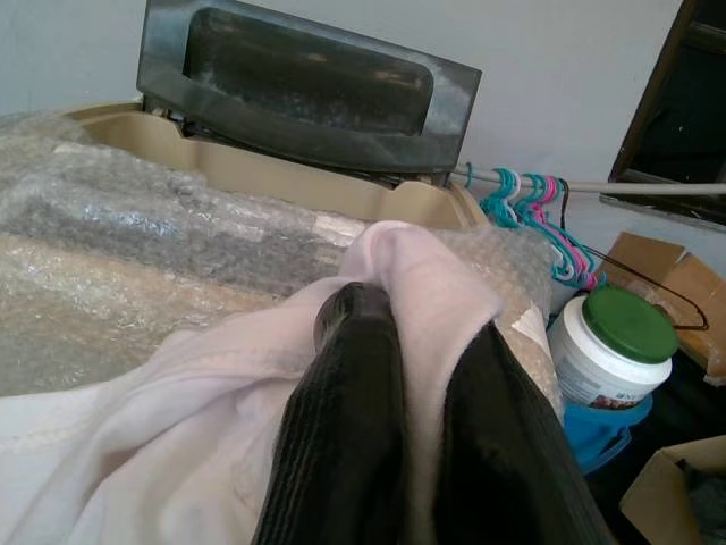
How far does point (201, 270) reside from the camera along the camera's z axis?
29.4cm

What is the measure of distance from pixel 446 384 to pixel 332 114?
23.03 inches

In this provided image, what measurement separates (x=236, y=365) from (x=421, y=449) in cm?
4.8

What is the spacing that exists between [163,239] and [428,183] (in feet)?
1.313

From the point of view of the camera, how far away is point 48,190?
0.966 feet

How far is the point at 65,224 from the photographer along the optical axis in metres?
0.291

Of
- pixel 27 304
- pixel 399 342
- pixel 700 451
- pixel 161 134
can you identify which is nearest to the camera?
pixel 399 342

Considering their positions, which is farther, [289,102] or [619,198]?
[619,198]

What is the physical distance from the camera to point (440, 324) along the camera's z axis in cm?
6.8

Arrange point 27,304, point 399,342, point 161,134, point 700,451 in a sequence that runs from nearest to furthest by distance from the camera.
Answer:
point 399,342 < point 27,304 < point 161,134 < point 700,451

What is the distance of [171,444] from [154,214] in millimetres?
245

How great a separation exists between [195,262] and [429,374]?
0.853 feet

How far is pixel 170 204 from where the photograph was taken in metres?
0.310

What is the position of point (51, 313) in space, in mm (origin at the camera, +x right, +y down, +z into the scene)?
(-175, 27, 256)

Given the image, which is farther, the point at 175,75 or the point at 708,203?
the point at 708,203

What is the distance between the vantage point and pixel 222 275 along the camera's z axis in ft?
0.967

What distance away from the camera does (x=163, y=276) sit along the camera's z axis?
0.895 feet

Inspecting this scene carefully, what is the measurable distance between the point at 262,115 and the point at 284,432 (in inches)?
23.68

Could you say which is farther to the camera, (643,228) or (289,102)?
(643,228)

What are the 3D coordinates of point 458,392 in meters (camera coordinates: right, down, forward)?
(0.013, 0.017, 0.060)

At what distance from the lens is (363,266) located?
0.310 feet

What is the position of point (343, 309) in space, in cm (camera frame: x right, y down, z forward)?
(-0.3, 0.7, 7.3)

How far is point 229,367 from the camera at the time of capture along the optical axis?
9.6cm
